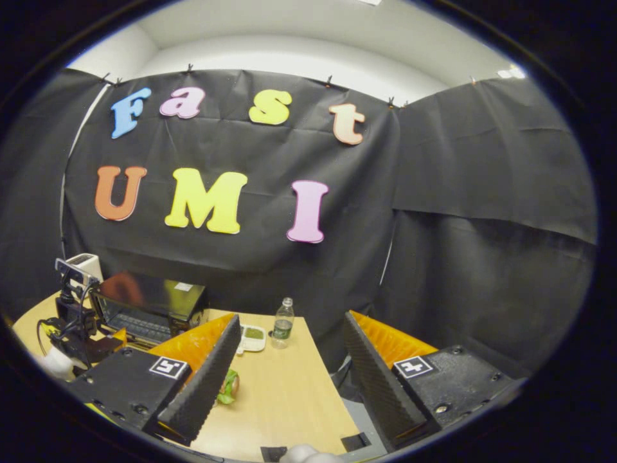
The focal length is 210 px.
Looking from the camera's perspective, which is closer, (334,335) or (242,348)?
(242,348)

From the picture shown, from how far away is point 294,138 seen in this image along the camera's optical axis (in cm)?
84.9

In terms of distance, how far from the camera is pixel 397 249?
0.892 m

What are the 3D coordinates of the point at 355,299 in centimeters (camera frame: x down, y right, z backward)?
(37.3, 23.4, -94.5)

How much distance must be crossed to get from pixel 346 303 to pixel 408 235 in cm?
46.2

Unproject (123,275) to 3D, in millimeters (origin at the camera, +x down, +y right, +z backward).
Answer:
(173, -636, -488)

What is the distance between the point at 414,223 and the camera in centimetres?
81.4

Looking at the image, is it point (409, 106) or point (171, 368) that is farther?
point (409, 106)

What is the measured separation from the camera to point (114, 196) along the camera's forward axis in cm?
65.3

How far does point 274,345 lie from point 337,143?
972 millimetres

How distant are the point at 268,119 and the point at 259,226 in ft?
1.866

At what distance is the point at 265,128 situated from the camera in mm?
822

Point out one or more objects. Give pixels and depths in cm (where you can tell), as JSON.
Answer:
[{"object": "oven", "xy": [153, 308], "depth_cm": 38.4}, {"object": "sandwich", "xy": [227, 386]}]

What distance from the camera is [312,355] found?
22.37 inches

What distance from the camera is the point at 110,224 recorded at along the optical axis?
65.9cm

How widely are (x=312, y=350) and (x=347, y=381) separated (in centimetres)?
79.9

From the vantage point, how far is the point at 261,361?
506 mm

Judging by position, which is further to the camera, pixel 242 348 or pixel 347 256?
pixel 347 256
